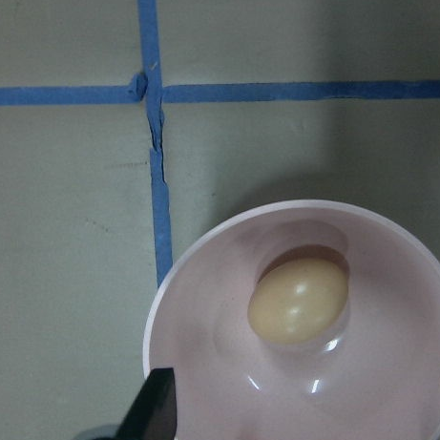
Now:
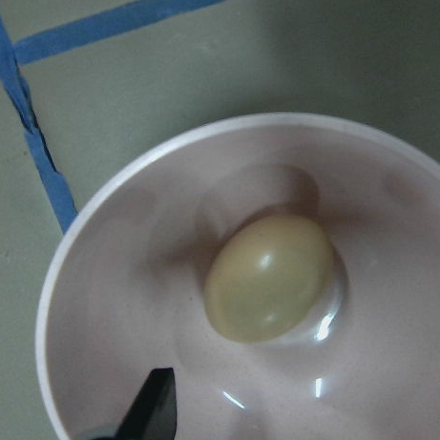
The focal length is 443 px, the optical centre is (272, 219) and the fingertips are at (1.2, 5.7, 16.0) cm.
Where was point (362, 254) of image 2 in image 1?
[366, 300]
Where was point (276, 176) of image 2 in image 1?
[322, 230]
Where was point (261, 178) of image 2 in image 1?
[313, 229]
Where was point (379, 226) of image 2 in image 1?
[384, 285]
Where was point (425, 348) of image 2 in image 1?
[392, 379]
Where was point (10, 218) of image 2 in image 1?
[119, 204]
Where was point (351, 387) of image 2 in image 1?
[331, 394]
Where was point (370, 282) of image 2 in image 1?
[366, 323]
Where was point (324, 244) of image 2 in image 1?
[345, 288]
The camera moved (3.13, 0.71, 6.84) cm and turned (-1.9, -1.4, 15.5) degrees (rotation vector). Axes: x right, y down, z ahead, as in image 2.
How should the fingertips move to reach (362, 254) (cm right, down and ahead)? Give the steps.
Match in image 1: (366, 300)
Lens distortion: small
Corrected for the turn = (366, 300) rotated by (1.9, 1.4, -15.5) degrees = (393, 256)
Disparity in x = 393 - 362 = 31 px
Pixels from centre = 393 - 272 = 121 px
Depth = (focal length * move right - pixels from centre * move ahead) / disparity = (443 * 3.13 - 121 * 6.84) / 31 = (1386.59 - 827.64) / 31 = 558.95 / 31 = 18.0 cm
Right of the camera = (x - centre x) * depth / focal length = (362 - 272) * 18.0 / 443 = 3.7 cm
Down from the camera = (y - centre y) * depth / focal length = (254 - 219) * 18.0 / 443 = 1.4 cm
From the fingertips = (right, down, depth) - fingertips = (3.7, 1.4, 18.0) - (1.2, 5.7, 16.0) = (2.5, -4.3, 2.0) cm
Between the fingers? no
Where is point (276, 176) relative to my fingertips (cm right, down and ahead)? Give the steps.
Match in image 1: (322, 230)
Lens distortion: small
Corrected for the turn = (322, 230) rotated by (1.9, 1.4, -15.5) degrees = (332, 200)
Disparity in x = 332 - 276 = 56 px
Pixels from centre = 332 - 272 = 60 px
Depth = (focal length * move right - pixels from centre * move ahead) / disparity = (443 * 3.13 - 60 * 6.84) / 56 = (1386.59 - 410.4) / 56 = 976.19 / 56 = 17.4 cm
Right of the camera = (x - centre x) * depth / focal length = (276 - 272) * 17.4 / 443 = 0.2 cm
Down from the camera = (y - centre y) * depth / focal length = (176 - 219) * 17.4 / 443 = -1.7 cm
From the fingertips = (right, down, depth) - fingertips = (0.2, -1.7, 17.4) - (1.2, 5.7, 16.0) = (-1.0, -7.4, 1.4) cm
Between the fingers? no
